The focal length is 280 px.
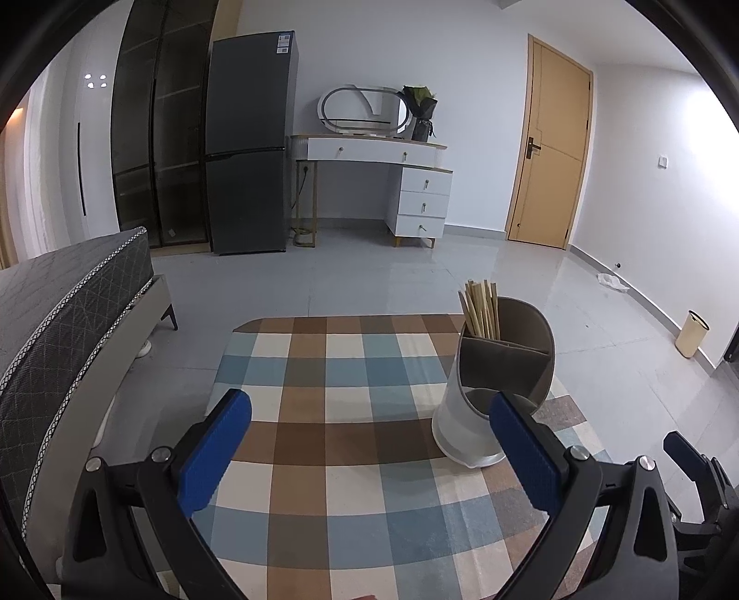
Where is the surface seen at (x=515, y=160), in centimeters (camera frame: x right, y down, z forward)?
(128.8, -135.7, 198.9)

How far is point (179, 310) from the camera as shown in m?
1.10

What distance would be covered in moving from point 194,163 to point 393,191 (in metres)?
1.34

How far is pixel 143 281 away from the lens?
0.77 meters

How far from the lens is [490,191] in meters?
2.15

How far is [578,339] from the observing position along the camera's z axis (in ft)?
3.76

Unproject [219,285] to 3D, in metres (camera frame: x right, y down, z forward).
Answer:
(-0.758, -0.148, 1.301)

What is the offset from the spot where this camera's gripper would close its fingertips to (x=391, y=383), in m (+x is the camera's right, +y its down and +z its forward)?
(0.034, 0.067, 0.288)

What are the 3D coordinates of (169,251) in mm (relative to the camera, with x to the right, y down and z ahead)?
(-1378, -439, 1589)

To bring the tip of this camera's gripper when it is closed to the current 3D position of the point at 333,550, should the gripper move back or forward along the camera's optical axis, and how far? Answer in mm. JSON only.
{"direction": "forward", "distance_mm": 81}

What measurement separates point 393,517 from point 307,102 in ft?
7.29

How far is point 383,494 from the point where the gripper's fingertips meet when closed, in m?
0.22

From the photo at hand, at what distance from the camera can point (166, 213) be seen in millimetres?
1455

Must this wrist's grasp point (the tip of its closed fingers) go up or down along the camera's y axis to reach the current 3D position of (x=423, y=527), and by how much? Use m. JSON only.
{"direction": "down", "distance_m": 0.191}

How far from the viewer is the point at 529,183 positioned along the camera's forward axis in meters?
2.12

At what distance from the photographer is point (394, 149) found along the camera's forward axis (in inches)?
57.47

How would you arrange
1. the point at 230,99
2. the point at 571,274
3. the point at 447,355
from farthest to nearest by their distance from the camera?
the point at 571,274 → the point at 230,99 → the point at 447,355

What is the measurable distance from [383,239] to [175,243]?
1.49 meters

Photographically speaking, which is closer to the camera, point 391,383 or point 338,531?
point 338,531

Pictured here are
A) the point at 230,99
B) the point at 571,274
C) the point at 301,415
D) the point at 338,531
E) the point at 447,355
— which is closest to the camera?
the point at 338,531

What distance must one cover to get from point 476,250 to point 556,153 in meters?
1.43

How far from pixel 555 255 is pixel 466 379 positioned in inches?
106.23

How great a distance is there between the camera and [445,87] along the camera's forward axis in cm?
159.3

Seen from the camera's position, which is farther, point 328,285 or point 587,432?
point 328,285

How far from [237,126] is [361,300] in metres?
1.19

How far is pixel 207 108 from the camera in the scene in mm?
1075

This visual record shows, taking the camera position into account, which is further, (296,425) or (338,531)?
(296,425)
